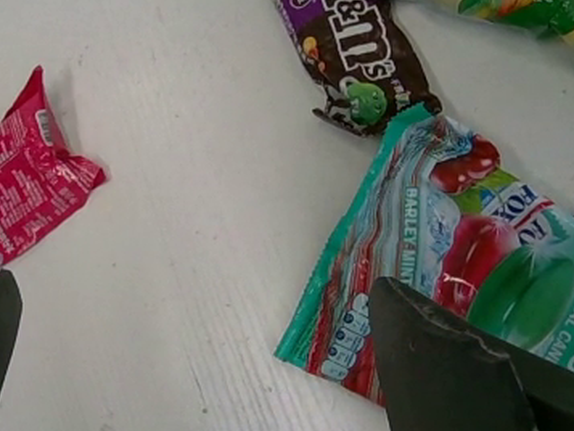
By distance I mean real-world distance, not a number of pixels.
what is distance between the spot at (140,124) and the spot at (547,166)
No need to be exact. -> Around 20 cm, point to point.
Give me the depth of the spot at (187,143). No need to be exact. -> Estimated at 33 cm.
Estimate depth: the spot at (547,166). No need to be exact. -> Estimated at 29 cm.
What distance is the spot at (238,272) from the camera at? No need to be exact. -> That's 31 cm.
